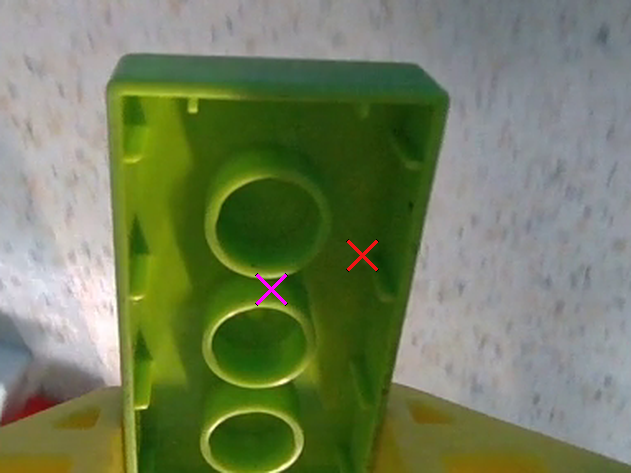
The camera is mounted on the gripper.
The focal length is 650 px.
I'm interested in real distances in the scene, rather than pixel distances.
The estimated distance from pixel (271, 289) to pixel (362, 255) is 12 millimetres.
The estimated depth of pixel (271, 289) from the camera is 77 millimetres.
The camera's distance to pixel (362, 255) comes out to 80 millimetres.
